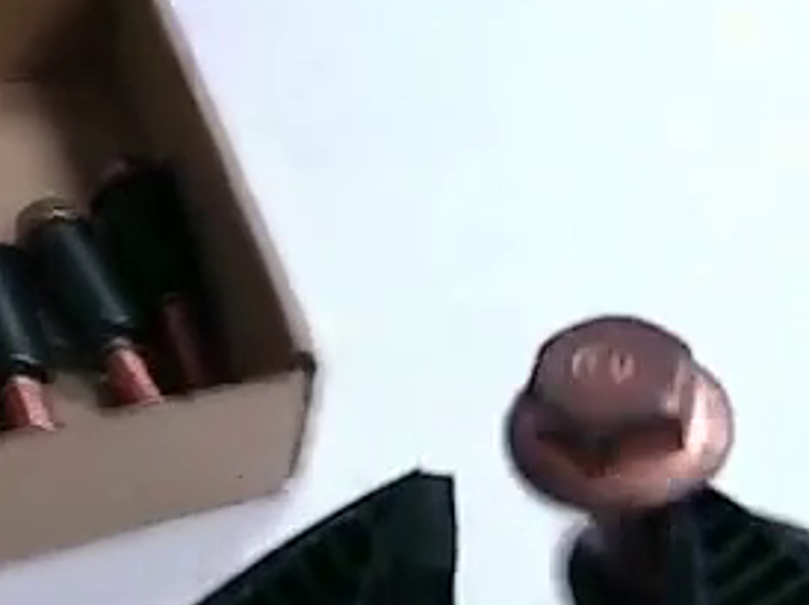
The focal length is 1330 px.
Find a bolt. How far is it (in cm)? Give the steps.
Position in the image: (618, 408)
Edge pixels: (530, 375), (718, 473)
Size in pixels = √((718 − 530)² + (473 − 375)²) = 212 px
True size ≈ 2.1 cm
Depth = focal length × true size / size in pixels = 1330 × 2.1 / 212 = 13.2 cm
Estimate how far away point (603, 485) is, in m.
0.131
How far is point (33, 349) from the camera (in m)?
0.313
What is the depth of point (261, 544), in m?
0.313
